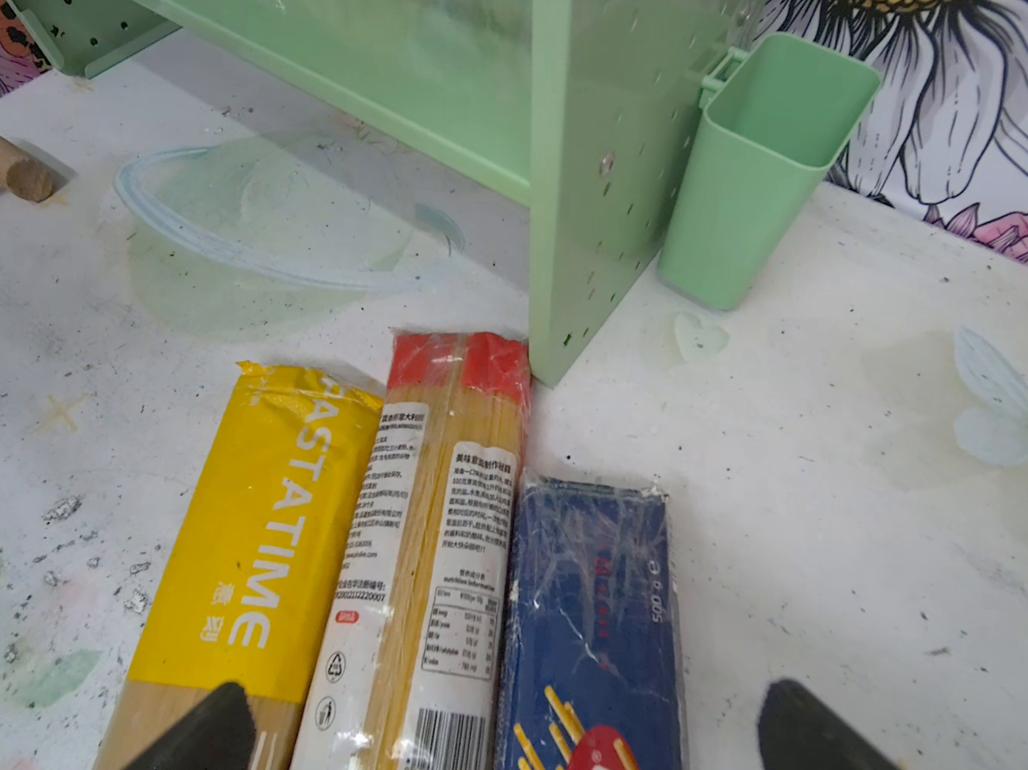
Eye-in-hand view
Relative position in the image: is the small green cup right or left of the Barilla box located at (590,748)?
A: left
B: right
B: right

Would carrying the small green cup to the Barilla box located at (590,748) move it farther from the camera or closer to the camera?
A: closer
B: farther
A: closer

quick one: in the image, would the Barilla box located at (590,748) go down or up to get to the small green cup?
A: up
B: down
A: up

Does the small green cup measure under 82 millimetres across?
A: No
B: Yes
B: Yes

